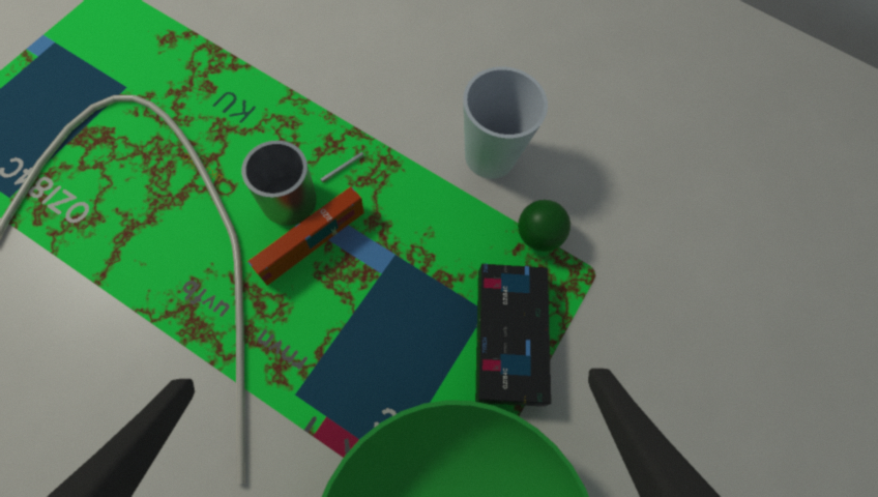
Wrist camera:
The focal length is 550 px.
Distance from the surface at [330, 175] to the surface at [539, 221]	18 cm
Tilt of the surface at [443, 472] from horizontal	7°
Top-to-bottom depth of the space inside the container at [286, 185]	5 cm
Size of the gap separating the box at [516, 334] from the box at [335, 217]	11 cm
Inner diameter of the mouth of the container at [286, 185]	4 cm
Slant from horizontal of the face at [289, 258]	89°
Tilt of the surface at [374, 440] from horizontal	71°
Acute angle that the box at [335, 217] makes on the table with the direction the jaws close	40°
